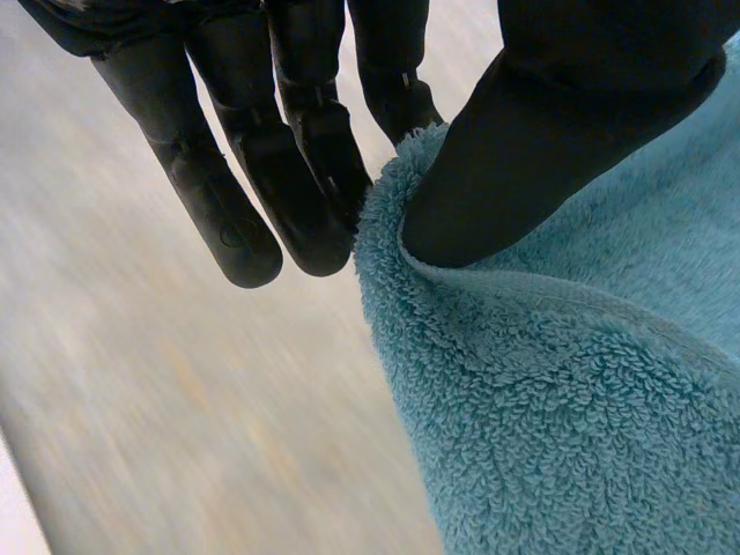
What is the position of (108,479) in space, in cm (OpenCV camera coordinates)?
(-31.8, 24.0, 54.4)

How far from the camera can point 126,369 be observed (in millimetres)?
583

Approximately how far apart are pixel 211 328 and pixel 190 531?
0.240 m

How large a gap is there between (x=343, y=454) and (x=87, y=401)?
0.335m

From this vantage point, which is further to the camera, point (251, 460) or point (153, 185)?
point (153, 185)

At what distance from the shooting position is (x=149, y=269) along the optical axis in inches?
24.54

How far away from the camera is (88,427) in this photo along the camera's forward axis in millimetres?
563

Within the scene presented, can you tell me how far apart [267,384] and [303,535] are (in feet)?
0.588

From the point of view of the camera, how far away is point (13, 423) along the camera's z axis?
22.39 inches

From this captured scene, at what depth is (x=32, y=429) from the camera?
565 mm

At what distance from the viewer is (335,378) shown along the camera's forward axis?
1.875 ft

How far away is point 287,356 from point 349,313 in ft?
0.318

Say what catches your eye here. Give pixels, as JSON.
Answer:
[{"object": "towel", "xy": [578, 405]}]

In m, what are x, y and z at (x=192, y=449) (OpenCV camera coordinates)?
(-0.218, 0.205, 0.551)

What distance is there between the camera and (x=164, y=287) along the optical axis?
0.615 meters

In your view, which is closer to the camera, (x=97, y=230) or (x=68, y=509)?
(x=68, y=509)

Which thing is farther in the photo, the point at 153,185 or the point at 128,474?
the point at 153,185

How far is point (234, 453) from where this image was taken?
0.548 metres
